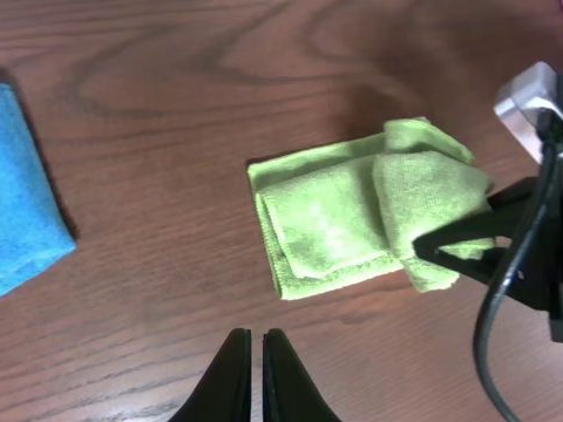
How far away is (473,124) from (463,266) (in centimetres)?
19.0

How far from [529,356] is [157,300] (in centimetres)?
35.0

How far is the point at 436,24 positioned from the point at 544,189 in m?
0.272

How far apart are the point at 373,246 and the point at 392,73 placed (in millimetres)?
173

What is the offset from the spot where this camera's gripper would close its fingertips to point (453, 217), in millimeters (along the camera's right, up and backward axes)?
(117, 30, -155)

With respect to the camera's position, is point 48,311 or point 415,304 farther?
point 415,304

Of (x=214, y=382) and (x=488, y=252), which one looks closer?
(x=214, y=382)

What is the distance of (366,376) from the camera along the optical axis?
32.8 cm

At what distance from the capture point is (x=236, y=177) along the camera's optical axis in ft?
1.026

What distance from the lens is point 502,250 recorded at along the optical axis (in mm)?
259

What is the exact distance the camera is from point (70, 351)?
0.265m

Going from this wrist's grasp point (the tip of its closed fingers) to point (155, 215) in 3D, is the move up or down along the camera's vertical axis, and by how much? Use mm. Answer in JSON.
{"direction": "up", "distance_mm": 31}

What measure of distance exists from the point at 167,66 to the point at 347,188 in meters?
0.178

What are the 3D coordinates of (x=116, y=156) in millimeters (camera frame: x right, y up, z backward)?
(-128, 42, -287)

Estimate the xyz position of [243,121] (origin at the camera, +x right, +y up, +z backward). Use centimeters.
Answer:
(-3.3, 7.5, -31.9)

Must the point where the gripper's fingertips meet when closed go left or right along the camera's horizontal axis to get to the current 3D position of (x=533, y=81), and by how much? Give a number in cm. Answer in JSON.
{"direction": "right", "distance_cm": 12.6}

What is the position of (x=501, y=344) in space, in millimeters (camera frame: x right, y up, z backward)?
(205, -125, -370)

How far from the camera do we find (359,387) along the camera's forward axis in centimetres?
32.5

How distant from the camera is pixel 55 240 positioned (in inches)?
9.79

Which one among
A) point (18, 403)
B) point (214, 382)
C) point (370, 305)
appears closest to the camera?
point (214, 382)

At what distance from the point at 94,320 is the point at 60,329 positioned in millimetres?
24

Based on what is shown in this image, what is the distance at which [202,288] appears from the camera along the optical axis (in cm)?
29.6

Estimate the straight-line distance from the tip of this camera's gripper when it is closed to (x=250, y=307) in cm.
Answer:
21.6

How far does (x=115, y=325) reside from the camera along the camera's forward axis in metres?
0.275

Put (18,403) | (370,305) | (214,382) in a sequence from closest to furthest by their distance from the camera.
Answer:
(214,382) < (18,403) < (370,305)

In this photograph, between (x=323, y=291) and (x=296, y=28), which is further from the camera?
(x=296, y=28)

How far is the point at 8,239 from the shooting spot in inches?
9.21
